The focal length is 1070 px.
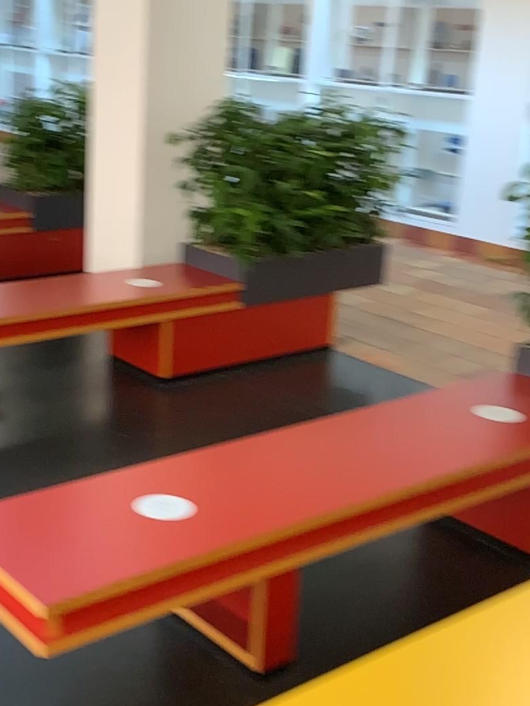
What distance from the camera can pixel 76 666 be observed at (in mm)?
2722

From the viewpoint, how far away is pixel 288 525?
8.71 ft

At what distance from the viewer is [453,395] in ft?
12.0

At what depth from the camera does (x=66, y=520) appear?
2.58m

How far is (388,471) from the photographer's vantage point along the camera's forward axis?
301 centimetres

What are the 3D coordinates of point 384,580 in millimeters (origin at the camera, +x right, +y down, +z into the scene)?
(355, 687, 3248)

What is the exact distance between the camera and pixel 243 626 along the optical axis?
284cm

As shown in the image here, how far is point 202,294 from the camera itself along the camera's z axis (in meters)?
4.87

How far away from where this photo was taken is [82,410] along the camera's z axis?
14.4ft

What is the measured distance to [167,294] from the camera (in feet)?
15.8
